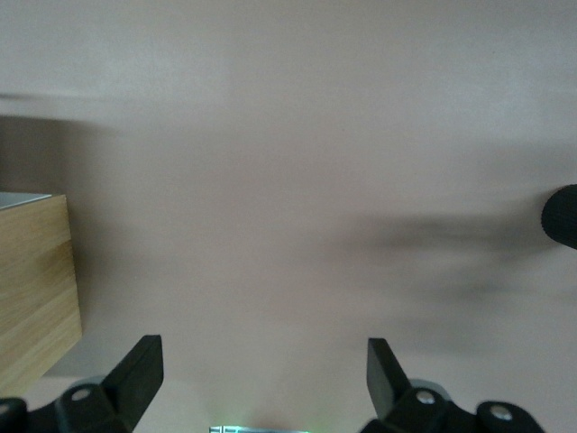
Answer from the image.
Assess if the point at (257, 250) is at a larger distance from the camera than the point at (325, 36).
Yes
From the camera, how far is the point at (281, 244)?
About 56 cm
How far does the point at (164, 57) lie from the point of view of this shot?
About 50 cm
How far is the point at (332, 208) located from the point at (281, 244)?
About 10 cm
From the viewpoint of this shot, is the point at (396, 244) under 40 cm away?
No
what is distance of the point at (332, 208) to the camera
About 54 cm
does the point at (270, 391) exceed 110 cm in distance from the camera
No
